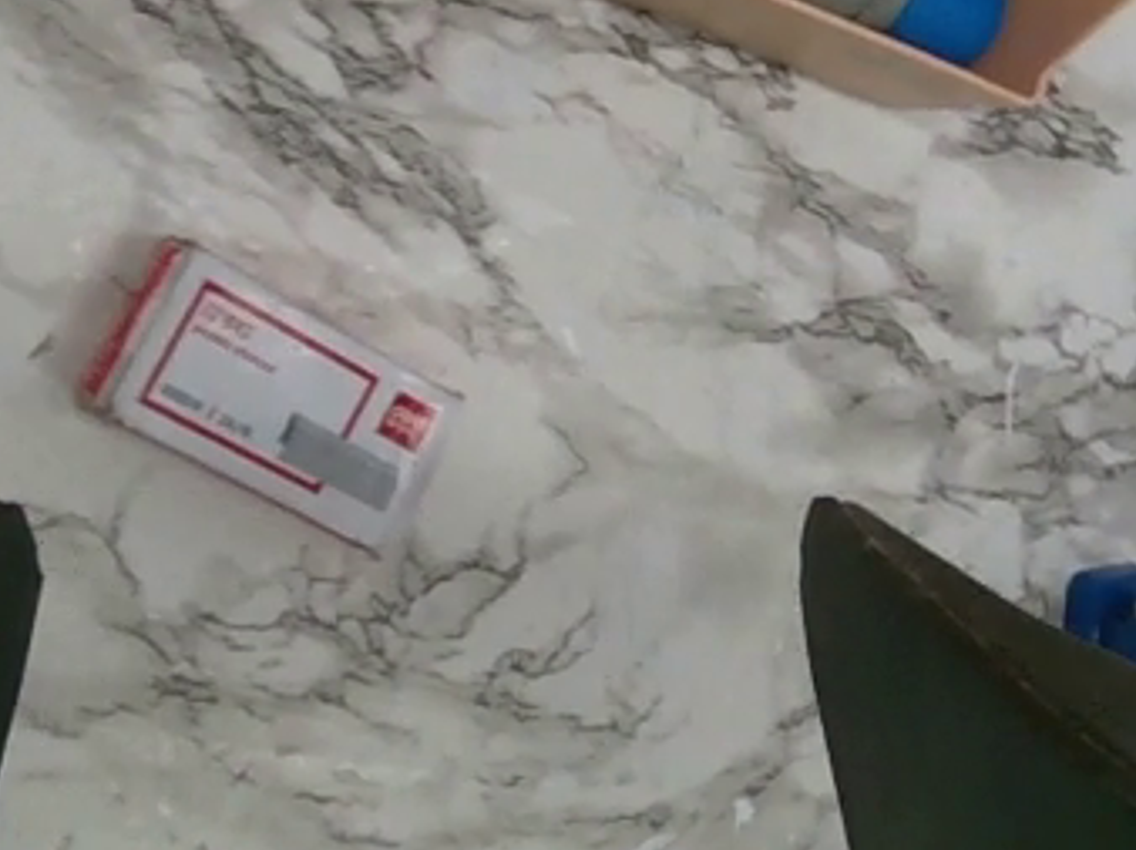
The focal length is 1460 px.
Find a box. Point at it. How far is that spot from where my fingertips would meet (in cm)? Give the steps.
Where the fingertips would meet: pixel (413, 531), depth ≈ 14.9 cm
Box: pixel (267, 391), depth ≈ 28.6 cm
Forward = object depth - fingertip depth = 28.6 - 14.9 = 13.7 cm
Right of the fingertips ≈ -3.5 cm
Down from the fingertips ≈ -1.0 cm
Distance = √(forward² + right² + down²) = √(13.7² + (-3.5)² + (-1.0)²) = 14.2 cm
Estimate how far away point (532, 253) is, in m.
0.328
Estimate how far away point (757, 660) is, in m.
0.373
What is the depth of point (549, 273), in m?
0.331
